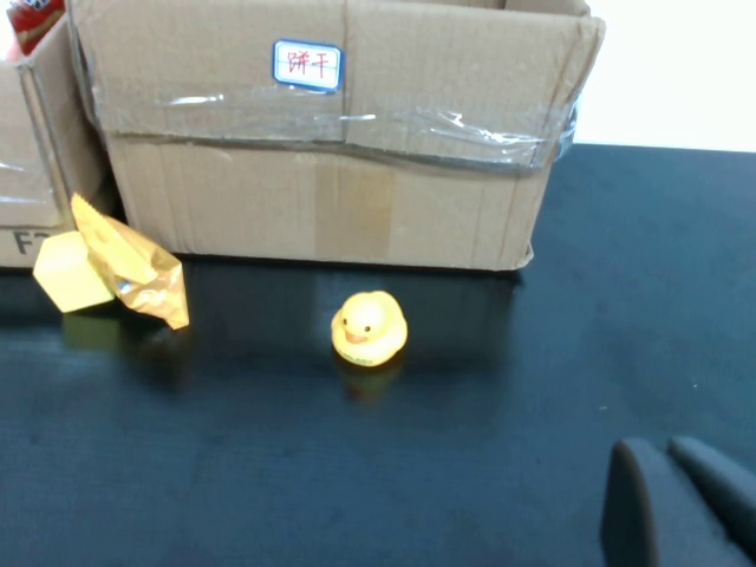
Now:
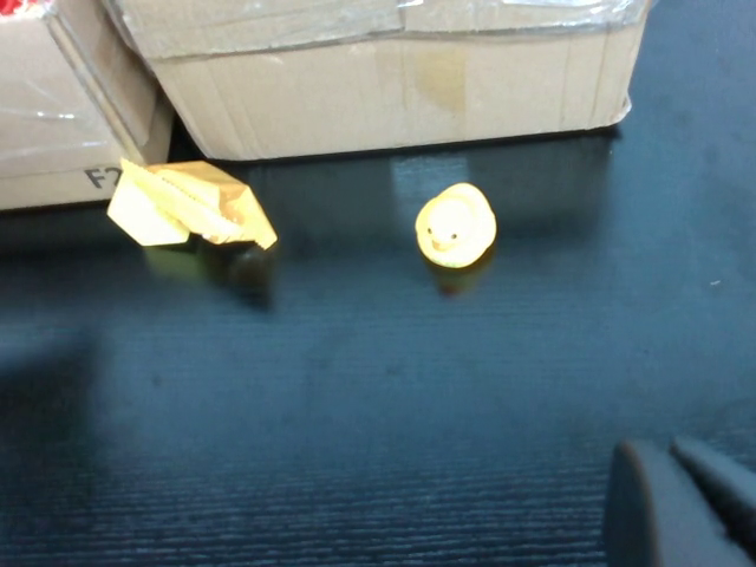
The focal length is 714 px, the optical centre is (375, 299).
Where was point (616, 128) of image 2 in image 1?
[519, 274]
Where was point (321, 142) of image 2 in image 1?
[253, 245]
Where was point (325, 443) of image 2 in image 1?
[207, 517]
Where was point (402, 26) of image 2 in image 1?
[343, 139]
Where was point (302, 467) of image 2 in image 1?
[178, 538]
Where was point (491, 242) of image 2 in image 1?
[401, 347]
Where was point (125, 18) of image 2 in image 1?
[94, 89]
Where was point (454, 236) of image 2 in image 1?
[367, 329]
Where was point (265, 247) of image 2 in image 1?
[176, 328]
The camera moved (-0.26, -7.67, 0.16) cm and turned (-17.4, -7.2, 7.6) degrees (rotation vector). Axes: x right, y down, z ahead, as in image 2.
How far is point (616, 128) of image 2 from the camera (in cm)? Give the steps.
Same point in image 1: (519, 274)
Lens distortion: small
With the camera's turn undone = (519, 274) rotated by (17.4, 7.2, -7.6) degrees = (608, 15)
Parallax in y = 15 − 128 = -113 px
Pixels from centre = 15 − 299 = -284 px
Depth = (focal length × move down − pixels from centre × move ahead) / parallax = (714 × (-7.67) − (-284) × 0.16) / (-113) = (-5476.38 − (-45.44)) / (-113) = -5430.94 / (-113) = 48.1 cm
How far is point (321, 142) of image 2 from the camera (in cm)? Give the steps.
Same point in image 1: (253, 245)
Lens distortion: small
With the camera's turn undone = (253, 245) rotated by (17.4, 7.2, -7.6) degrees = (318, 30)
Parallax in y = 30 − 142 = -112 px
Pixels from centre = 30 − 299 = -269 px
Depth = (focal length × move down − pixels from centre × move ahead) / parallax = (714 × (-7.67) − (-269) × 0.16) / (-112) = (-5476.38 − (-43.04)) / (-112) = -5433.34 / (-112) = 48.5 cm
